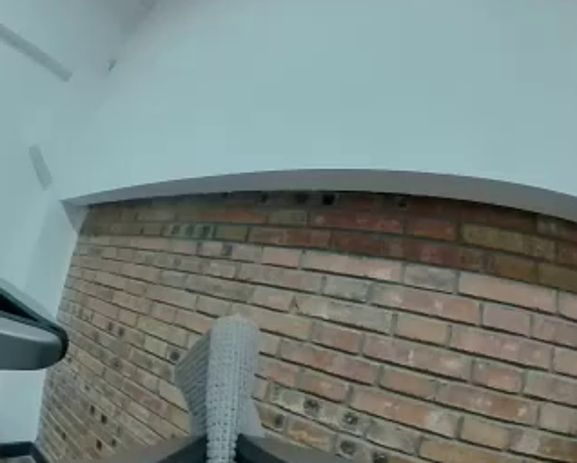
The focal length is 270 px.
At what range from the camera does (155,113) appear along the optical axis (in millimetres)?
1006

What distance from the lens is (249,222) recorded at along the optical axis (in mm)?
823

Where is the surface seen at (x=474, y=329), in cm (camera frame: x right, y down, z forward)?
(40.6, 18.3, 53.0)

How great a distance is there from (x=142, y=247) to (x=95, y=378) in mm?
578

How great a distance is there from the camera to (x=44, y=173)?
3.591 ft

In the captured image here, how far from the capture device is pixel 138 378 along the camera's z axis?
28.88 inches

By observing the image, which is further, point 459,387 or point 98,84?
point 98,84

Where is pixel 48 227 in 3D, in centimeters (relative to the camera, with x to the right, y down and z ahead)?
(-119.0, -8.9, 107.6)

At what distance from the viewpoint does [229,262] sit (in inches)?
31.20

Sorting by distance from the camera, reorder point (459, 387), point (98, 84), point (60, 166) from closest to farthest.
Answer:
1. point (459, 387)
2. point (60, 166)
3. point (98, 84)

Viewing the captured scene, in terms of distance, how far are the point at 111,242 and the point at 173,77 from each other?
2.503 ft

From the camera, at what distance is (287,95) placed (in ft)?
2.52

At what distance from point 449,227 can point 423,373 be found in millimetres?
330

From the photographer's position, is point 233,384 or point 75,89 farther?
point 75,89

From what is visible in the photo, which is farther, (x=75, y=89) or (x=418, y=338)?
(x=75, y=89)

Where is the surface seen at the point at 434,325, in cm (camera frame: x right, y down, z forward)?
(32.4, 18.7, 55.9)

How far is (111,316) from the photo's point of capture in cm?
88.6

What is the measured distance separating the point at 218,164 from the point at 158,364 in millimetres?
642

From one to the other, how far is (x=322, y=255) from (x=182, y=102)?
0.75 metres

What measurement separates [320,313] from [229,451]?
0.60m

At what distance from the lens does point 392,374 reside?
54.1 centimetres

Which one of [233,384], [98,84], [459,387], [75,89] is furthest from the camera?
[98,84]

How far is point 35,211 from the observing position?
104.2 cm
